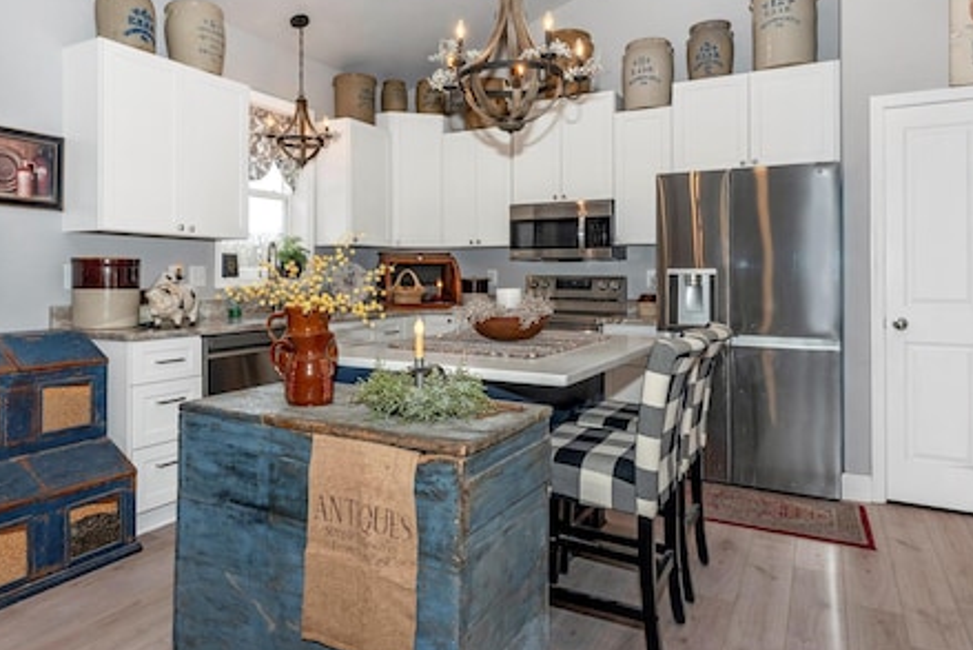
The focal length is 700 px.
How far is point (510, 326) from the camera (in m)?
2.914
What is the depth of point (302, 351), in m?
1.863
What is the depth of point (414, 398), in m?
1.747
